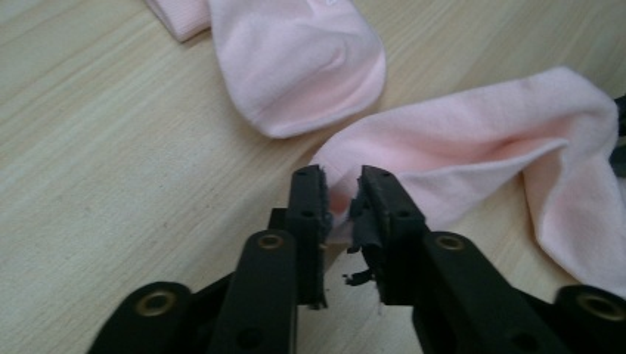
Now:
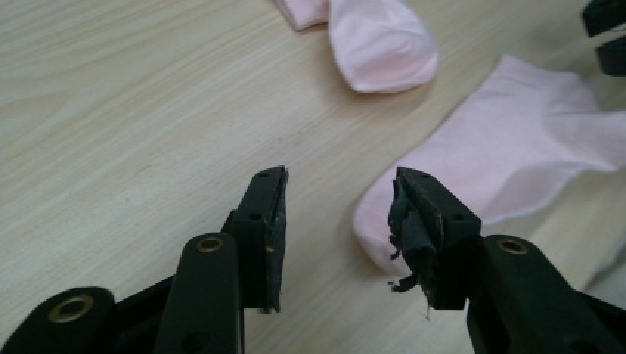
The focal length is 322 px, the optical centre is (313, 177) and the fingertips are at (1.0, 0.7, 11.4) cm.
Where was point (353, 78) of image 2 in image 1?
[262, 121]
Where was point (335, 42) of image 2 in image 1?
[227, 67]
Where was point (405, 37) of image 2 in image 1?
[334, 44]
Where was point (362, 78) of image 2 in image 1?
[276, 118]
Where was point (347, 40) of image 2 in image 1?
[247, 61]
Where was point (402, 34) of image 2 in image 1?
[330, 39]
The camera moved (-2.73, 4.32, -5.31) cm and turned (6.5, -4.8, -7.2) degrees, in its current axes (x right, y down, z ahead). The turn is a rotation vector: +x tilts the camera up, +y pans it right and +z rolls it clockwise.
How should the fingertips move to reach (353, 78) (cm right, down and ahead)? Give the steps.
Match in image 1: (262, 121)
Lens distortion: small
Without the rotation = (262, 121) rotated by (-6.5, 4.8, 7.2) degrees = (295, 154)
Parallax in y = 154 − 78 = 76 px
Pixels from centre = 154 − 177 = -23 px
Depth = (focal length × move down − pixels from centre × move ahead) / parallax = (322 × 4.32 − (-23) × (-5.31)) / 76 = (1391.04 − 122.13) / 76 = 1268.91 / 76 = 16.7 cm
Right of the camera = (x − centre x) × depth / focal length = (353 − 313) × 16.7 / 322 = 2.1 cm
Down from the camera = (y − centre y) × depth / focal length = (78 − 177) × 16.7 / 322 = -5.1 cm
Offset = (right, down, depth) − fingertips = (2.1, -5.1, 16.7) − (1.0, 0.7, 11.4) = (1.1, -5.8, 5.3) cm
Between the fingers? no
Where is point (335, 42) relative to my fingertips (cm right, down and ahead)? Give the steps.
Match in image 1: (227, 67)
Lens distortion: small
Without the rotation = (227, 67) rotated by (-6.5, 4.8, 7.2) degrees = (269, 100)
Parallax in x = 269 − 335 = -66 px
Pixels from centre = 269 − 313 = -44 px
Depth = (focal length × move right − pixels from centre × move ahead) / parallax = (322 × (-2.73) − (-44) × (-5.31)) / (-66) = (-879.06 − 233.64) / (-66) = -1112.7 / (-66) = 16.9 cm
Right of the camera = (x − centre x) × depth / focal length = (335 − 313) × 16.9 / 322 = 1.2 cm
Down from the camera = (y − centre y) × depth / focal length = (42 − 177) × 16.9 / 322 = -7.1 cm
Offset = (right, down, depth) − fingertips = (1.2, -7.1, 16.9) − (1.0, 0.7, 11.4) = (0.2, -7.8, 5.5) cm
Between the fingers? no
